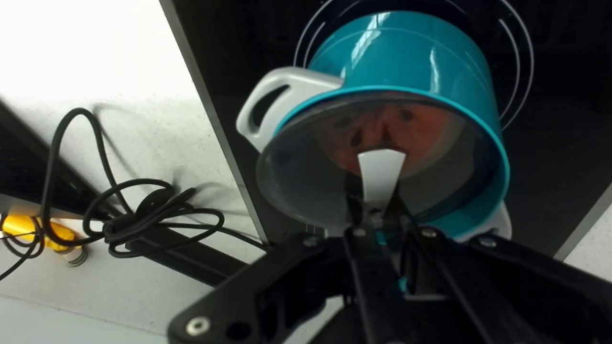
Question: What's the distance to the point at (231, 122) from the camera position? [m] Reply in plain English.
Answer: The camera is separated from the point at (231, 122) by 0.283 m.

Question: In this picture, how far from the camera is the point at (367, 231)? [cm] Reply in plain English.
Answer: The point at (367, 231) is at a depth of 12.7 cm.

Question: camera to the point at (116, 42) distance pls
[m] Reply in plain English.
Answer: The camera is separated from the point at (116, 42) by 0.253 m.

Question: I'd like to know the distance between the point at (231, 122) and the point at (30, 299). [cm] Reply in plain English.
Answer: The distance of the point at (231, 122) from the point at (30, 299) is about 56.9 cm.

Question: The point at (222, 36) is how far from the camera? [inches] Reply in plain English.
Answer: The z-distance from the camera to the point at (222, 36) is 8.8 in.

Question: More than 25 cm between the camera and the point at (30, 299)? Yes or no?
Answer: yes

